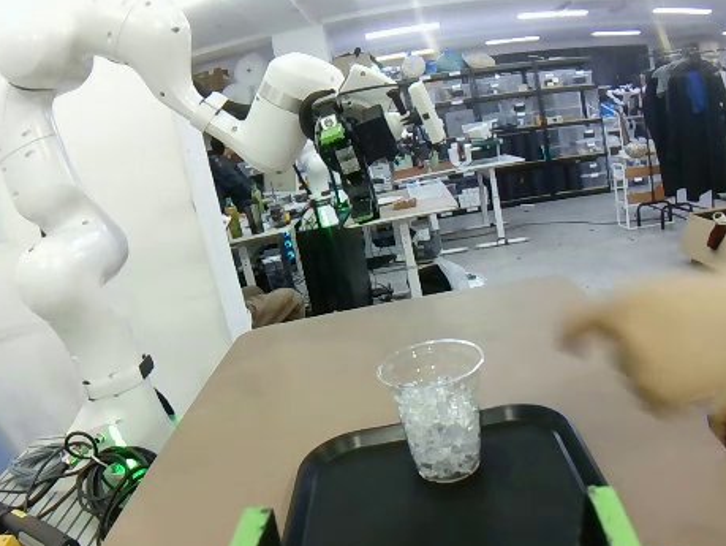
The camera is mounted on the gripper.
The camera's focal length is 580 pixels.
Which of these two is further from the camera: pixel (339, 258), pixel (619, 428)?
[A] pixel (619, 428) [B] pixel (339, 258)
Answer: B
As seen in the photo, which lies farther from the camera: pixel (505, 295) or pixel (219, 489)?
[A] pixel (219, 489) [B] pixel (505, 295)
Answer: B
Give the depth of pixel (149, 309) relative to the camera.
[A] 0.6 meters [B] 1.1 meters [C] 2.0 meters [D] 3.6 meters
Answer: C
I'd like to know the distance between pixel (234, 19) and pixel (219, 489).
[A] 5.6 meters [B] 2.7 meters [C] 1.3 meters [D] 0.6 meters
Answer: A
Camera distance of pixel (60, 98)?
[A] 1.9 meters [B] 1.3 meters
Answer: A
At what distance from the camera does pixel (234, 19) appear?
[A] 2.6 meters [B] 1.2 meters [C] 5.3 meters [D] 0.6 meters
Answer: C
